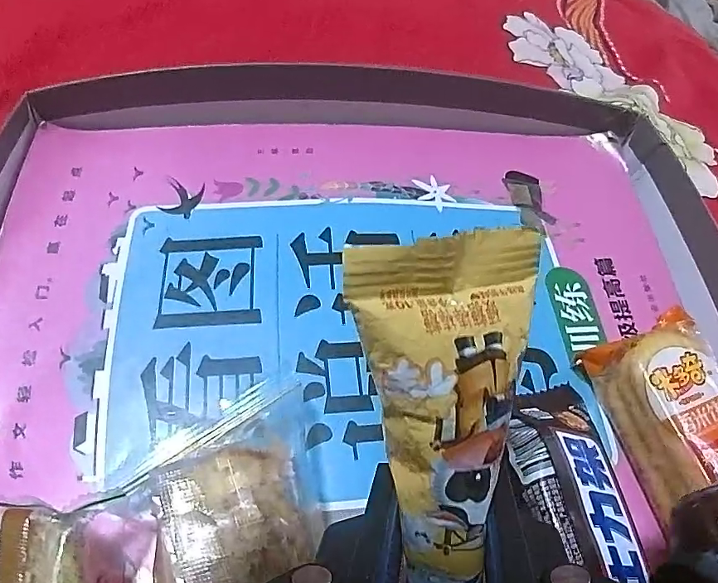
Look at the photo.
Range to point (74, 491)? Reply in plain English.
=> Judging by eye, point (74, 491) is 12.7cm from the camera.
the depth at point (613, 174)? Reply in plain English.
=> In this image, the depth of point (613, 174) is roughly 22.2cm.
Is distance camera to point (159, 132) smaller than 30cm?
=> yes
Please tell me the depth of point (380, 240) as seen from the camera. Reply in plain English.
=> From the lens, point (380, 240) is about 18.7cm away.
